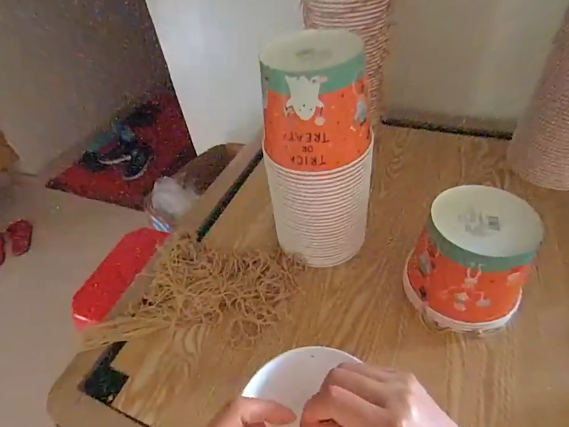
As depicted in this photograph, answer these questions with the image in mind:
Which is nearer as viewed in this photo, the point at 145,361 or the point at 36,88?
the point at 145,361

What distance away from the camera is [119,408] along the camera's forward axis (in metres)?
0.498

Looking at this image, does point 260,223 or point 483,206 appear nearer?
point 483,206

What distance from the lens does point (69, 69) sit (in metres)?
0.917

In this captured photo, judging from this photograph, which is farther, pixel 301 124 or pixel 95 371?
pixel 95 371

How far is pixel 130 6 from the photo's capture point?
1.020m

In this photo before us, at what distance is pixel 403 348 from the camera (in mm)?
515

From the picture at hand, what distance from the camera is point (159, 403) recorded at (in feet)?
1.624

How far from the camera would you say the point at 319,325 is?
21.33 inches

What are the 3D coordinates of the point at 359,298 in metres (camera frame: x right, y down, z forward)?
(0.121, 0.137, 0.571)

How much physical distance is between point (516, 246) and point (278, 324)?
1.111ft

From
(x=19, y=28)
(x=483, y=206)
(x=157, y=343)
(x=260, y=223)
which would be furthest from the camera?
(x=19, y=28)

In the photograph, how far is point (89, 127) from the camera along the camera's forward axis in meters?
0.972

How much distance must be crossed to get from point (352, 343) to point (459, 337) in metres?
0.155

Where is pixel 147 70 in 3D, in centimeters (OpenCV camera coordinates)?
(-42.4, -44.3, 109.7)

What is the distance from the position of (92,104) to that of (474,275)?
99.6 centimetres

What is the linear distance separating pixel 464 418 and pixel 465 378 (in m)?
0.050

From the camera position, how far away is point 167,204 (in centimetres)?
116.5

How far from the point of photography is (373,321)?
0.545 metres

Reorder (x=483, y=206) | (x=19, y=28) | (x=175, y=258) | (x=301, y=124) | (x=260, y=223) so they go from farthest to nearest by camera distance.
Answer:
(x=19, y=28)
(x=260, y=223)
(x=175, y=258)
(x=483, y=206)
(x=301, y=124)

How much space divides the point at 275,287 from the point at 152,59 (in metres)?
0.891

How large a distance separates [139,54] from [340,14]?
67.8 cm

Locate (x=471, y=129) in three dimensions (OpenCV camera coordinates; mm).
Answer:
(422, -189, 800)
